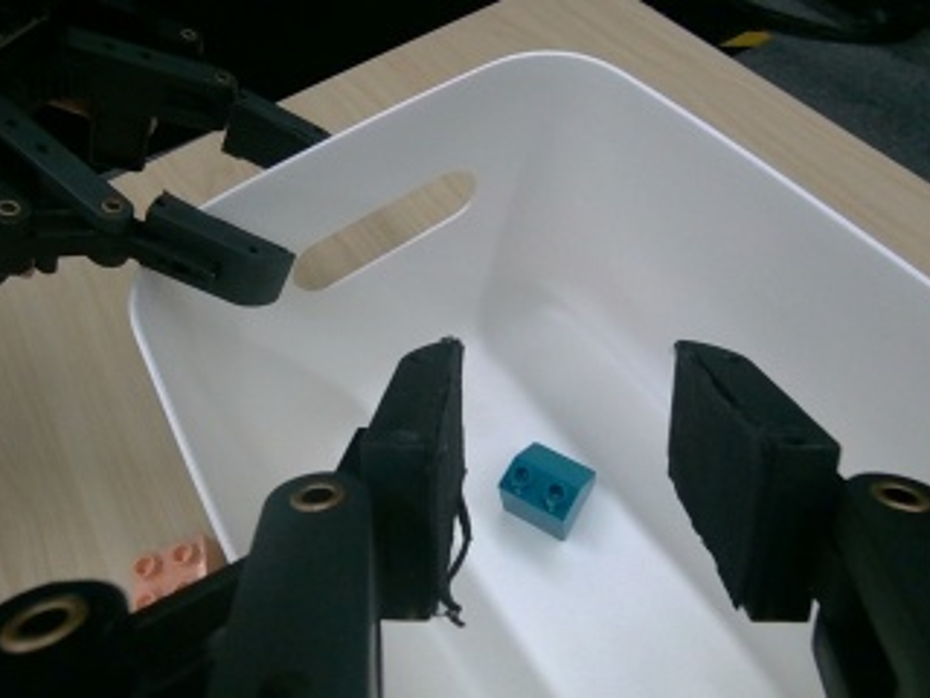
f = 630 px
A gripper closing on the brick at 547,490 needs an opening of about 3.5 cm.
